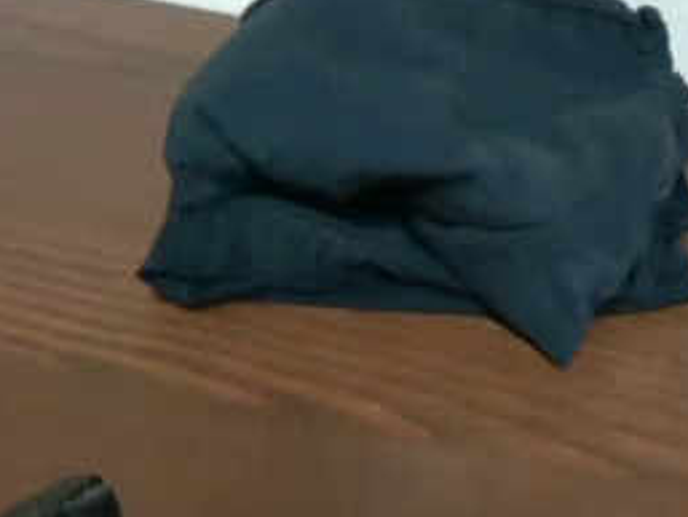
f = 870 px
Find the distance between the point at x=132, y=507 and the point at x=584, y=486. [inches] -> roughly 5.9in
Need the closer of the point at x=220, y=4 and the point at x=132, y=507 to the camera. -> the point at x=132, y=507
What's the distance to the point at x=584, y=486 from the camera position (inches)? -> roughly 12.0in
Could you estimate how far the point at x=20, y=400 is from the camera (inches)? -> roughly 13.1in
